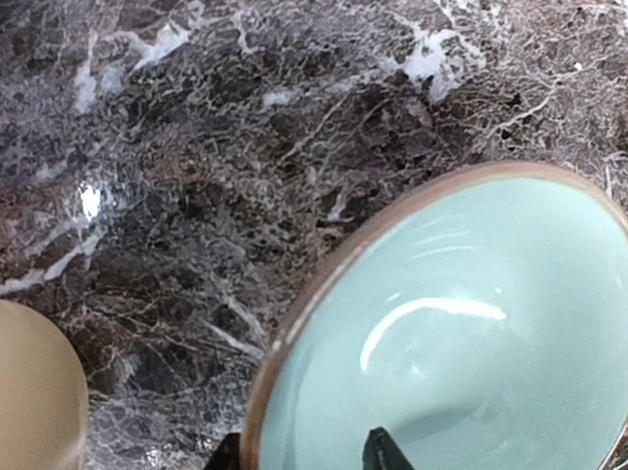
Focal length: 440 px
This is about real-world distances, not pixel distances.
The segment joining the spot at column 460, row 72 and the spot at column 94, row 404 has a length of 0.18 m.
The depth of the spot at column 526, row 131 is 0.15 m.
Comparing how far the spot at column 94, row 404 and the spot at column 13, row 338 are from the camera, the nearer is the spot at column 13, row 338.
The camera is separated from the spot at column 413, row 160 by 0.15 m.
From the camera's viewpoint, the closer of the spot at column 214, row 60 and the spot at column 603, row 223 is the spot at column 603, row 223.
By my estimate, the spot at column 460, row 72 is 0.14 m from the camera.
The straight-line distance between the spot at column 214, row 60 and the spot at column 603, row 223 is 0.12 m.
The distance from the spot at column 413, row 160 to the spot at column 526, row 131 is 0.05 m.
